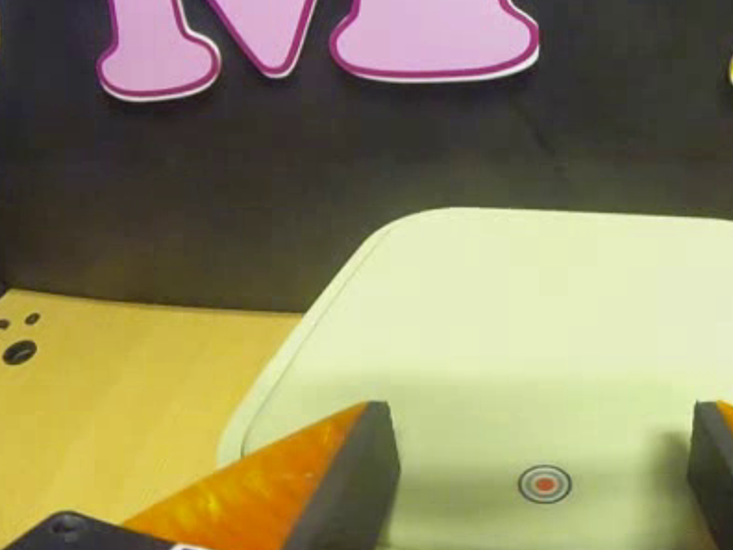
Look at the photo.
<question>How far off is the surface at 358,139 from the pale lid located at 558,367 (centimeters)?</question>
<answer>32.3</answer>
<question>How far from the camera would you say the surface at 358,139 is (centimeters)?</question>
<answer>46.1</answer>
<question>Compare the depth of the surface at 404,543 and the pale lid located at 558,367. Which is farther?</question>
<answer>pale lid located at 558,367</answer>
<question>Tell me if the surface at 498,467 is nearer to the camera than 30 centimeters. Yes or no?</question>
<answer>yes</answer>
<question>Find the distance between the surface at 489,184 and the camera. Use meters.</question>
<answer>0.476</answer>
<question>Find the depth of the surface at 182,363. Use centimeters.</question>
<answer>64.8</answer>
